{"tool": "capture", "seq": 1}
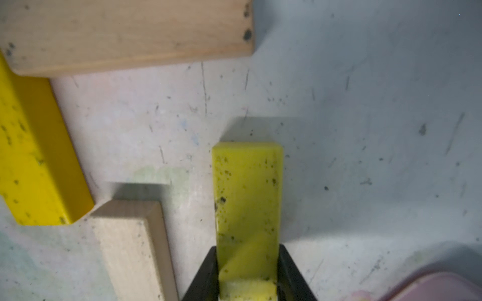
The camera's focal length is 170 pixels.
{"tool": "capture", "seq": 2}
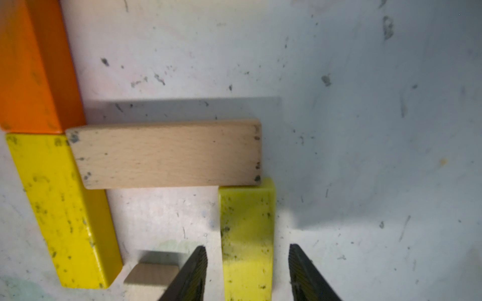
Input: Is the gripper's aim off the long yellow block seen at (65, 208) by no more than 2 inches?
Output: Nope.
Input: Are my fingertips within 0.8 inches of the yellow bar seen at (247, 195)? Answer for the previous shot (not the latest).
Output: Nope.
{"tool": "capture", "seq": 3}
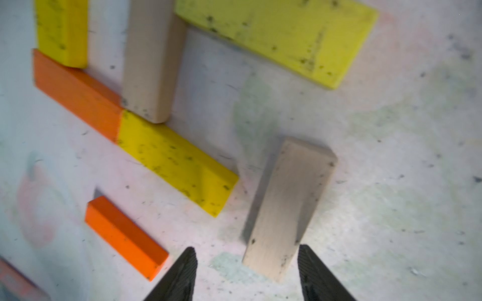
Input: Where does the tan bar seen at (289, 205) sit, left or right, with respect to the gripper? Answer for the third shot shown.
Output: Right.
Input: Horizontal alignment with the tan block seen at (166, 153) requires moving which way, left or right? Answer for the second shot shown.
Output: Left.
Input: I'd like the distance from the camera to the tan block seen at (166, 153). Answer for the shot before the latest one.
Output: Roughly 3.2 inches.
